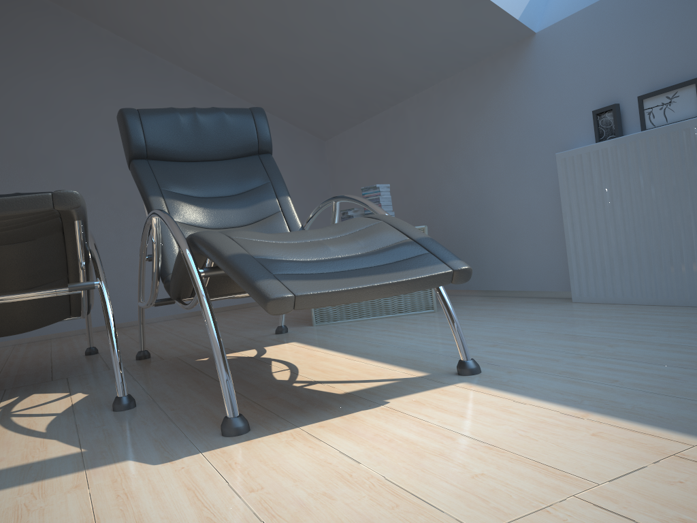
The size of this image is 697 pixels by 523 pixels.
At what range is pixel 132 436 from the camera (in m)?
1.65

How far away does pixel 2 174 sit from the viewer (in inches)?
186

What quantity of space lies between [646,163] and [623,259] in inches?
18.5

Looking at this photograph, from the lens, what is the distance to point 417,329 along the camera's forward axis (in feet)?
9.72

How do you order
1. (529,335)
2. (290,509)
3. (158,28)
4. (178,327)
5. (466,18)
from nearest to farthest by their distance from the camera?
(290,509) → (529,335) → (466,18) → (178,327) → (158,28)

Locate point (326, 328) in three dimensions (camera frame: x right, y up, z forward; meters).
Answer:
(-0.12, -0.38, 3.41)

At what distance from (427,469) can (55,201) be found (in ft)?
3.91

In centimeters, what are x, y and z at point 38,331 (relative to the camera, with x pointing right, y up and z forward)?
(-247, -55, 480)

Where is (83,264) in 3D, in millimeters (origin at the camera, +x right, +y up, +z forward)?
(-962, -11, 2191)

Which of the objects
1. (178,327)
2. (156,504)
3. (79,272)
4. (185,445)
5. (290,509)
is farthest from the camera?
(178,327)

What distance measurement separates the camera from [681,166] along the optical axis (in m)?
2.59

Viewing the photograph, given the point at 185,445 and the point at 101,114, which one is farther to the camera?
the point at 101,114

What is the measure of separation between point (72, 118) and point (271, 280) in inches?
165

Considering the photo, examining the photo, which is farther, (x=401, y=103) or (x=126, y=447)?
(x=401, y=103)

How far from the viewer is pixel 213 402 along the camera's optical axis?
76.2 inches

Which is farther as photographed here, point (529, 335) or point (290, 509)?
point (529, 335)

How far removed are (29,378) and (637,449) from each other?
109 inches

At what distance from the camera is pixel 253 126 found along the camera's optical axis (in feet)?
10.3

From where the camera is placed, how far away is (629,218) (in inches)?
112

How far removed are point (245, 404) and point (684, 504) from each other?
127 centimetres

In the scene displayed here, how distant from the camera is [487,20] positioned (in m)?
3.41

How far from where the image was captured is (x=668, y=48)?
8.88 ft

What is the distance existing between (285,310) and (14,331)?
1.56 m
